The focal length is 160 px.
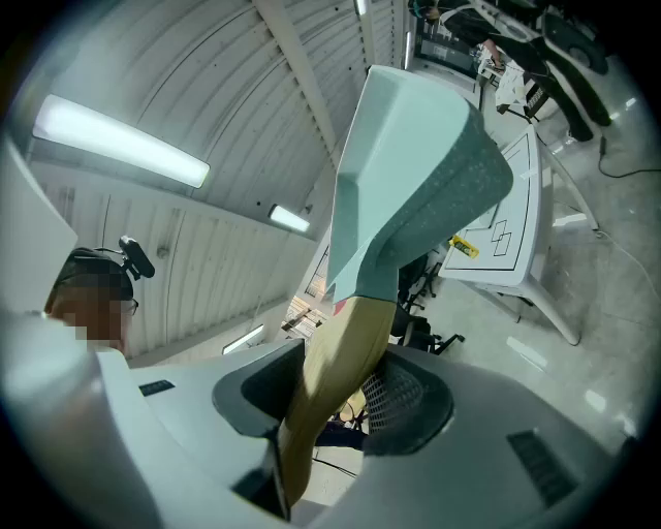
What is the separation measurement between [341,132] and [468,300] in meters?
3.725

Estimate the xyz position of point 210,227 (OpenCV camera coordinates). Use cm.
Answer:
(-136.1, -40.6, 148.7)

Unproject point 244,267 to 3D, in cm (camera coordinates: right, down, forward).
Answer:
(-140.9, 5.6, 235.7)

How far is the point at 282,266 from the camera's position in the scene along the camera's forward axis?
3.538 m

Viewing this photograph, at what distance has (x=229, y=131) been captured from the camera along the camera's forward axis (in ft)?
3.604

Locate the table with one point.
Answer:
(505, 248)

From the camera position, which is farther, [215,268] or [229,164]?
[215,268]

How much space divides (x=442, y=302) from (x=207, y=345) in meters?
3.644

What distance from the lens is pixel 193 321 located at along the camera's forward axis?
175.5 cm

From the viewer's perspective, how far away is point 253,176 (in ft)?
5.536

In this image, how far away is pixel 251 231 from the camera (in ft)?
7.035

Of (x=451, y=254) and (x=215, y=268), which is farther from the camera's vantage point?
(x=215, y=268)

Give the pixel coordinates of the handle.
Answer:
[346,340]

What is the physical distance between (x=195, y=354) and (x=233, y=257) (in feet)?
6.186

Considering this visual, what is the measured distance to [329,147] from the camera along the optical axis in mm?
2687

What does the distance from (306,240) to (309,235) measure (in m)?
0.389

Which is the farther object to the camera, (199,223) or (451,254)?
(199,223)

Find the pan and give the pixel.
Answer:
(413, 175)

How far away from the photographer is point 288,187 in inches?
94.59

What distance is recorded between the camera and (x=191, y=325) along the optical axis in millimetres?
1728
